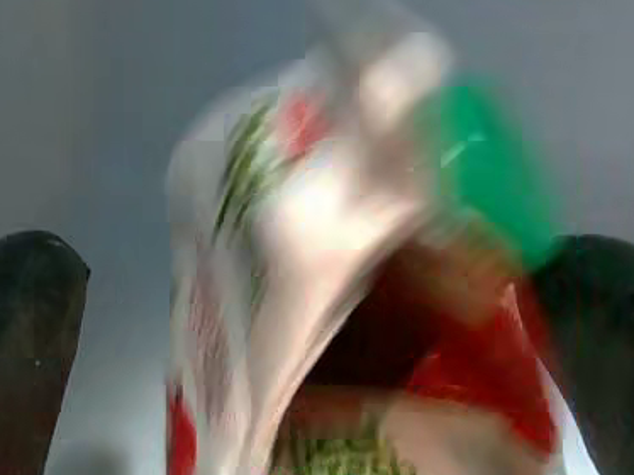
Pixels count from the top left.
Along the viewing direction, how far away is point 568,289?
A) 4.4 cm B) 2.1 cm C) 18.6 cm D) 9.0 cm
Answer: D
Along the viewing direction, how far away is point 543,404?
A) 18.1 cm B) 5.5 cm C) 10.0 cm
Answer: C
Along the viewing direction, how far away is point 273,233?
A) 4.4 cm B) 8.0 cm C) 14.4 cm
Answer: B
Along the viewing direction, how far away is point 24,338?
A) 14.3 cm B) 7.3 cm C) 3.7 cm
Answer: B
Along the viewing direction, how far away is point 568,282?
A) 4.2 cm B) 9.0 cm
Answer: B
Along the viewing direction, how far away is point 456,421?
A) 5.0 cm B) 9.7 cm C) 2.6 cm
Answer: B
